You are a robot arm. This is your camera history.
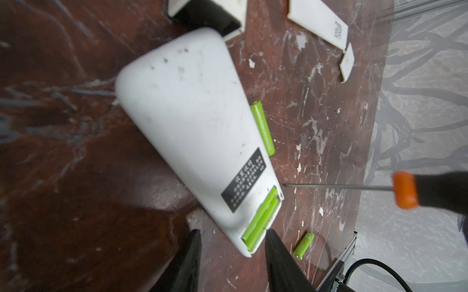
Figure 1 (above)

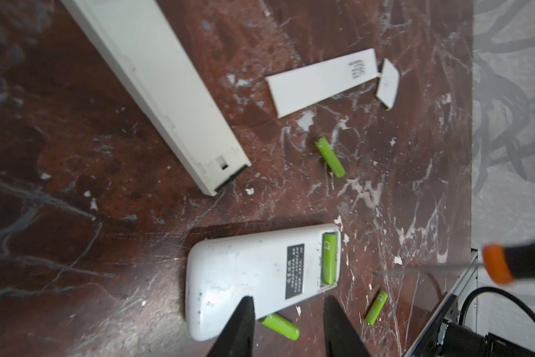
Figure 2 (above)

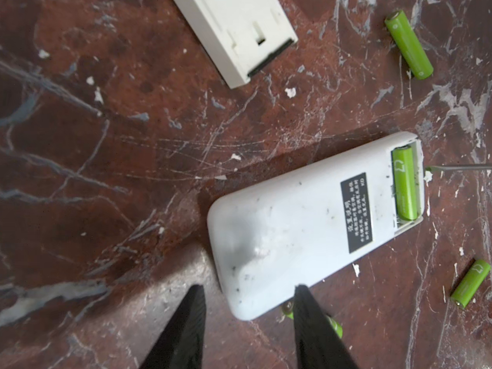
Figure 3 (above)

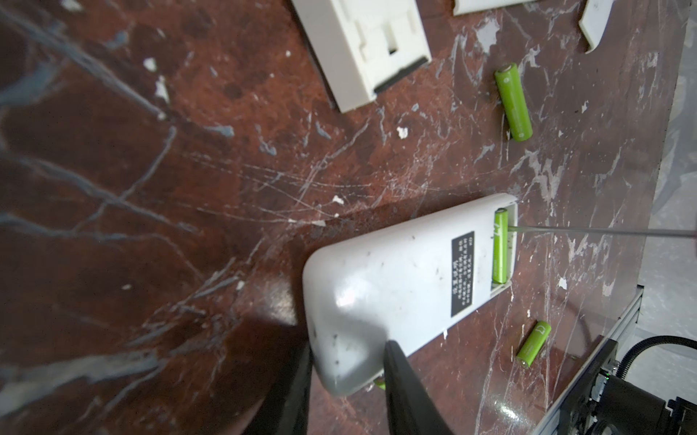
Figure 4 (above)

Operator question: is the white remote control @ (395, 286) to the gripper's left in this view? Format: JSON {"answer": false}
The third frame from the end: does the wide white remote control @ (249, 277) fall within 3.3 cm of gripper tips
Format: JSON {"answer": false}
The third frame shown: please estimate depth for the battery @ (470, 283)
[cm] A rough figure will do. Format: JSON {"answer_cm": 21}
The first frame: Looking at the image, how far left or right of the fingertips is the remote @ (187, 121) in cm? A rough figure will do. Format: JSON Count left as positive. {"left_cm": 2}
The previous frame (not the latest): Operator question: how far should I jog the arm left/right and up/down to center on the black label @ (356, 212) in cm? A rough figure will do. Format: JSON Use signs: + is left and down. {"left_cm": -6, "down_cm": 0}
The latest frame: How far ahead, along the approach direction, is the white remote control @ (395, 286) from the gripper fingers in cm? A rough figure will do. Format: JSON {"answer_cm": 1}
